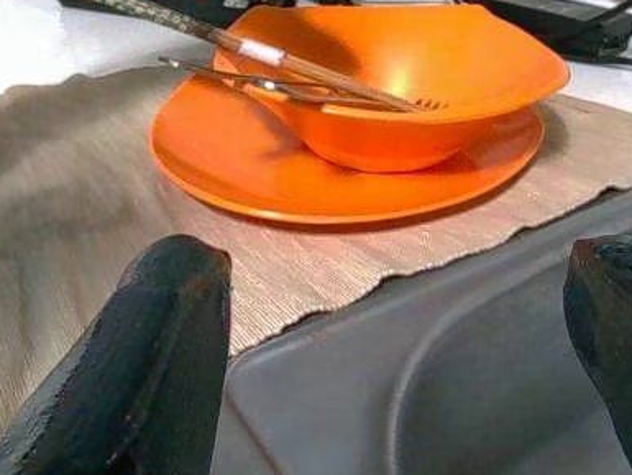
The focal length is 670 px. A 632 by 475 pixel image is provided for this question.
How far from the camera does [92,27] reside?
0.595m

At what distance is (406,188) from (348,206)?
37 millimetres

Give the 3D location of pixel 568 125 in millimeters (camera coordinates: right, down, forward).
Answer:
(157, -69, 394)

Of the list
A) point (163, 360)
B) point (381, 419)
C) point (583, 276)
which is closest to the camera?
point (163, 360)

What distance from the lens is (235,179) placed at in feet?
1.136

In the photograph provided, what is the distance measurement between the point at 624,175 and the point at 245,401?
24.1 centimetres

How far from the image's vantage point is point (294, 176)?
35.3cm

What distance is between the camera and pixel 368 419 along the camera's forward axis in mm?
220

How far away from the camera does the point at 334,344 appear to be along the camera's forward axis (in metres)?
0.248

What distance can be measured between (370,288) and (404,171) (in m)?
0.096

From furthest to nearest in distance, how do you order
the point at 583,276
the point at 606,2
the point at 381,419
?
the point at 606,2 → the point at 381,419 → the point at 583,276

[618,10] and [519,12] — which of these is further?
[519,12]

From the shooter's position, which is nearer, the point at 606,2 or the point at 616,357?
the point at 616,357

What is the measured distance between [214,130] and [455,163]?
0.147 meters

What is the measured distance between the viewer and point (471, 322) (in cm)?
27.8

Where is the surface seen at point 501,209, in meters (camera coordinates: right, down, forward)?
(0.091, -0.013, 0.317)

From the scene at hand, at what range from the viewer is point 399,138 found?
0.310 metres

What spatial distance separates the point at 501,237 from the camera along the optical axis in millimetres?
299

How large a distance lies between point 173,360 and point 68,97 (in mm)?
425

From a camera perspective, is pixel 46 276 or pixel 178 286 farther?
pixel 46 276

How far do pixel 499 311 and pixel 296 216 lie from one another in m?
0.101

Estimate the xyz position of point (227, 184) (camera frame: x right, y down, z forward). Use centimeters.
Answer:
(-4.5, -2.7, 34.0)

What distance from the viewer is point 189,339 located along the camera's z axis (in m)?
0.079
